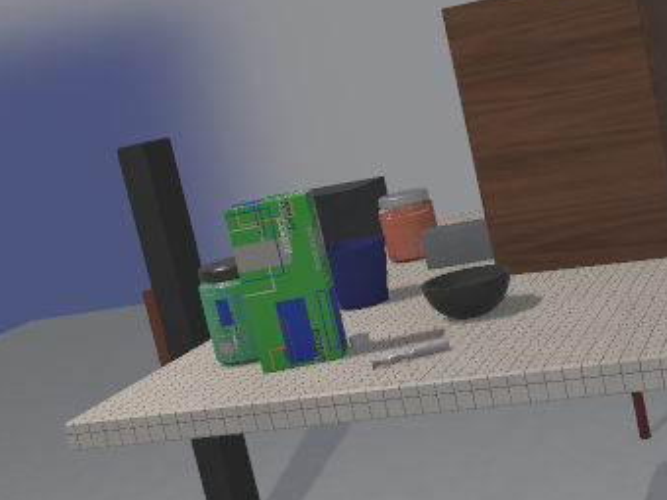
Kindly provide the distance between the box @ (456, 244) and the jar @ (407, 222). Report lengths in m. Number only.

0.12

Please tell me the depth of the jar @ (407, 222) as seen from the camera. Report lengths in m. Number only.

1.63

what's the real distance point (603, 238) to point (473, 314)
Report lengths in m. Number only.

0.22

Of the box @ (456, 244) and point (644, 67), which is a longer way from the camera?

box @ (456, 244)

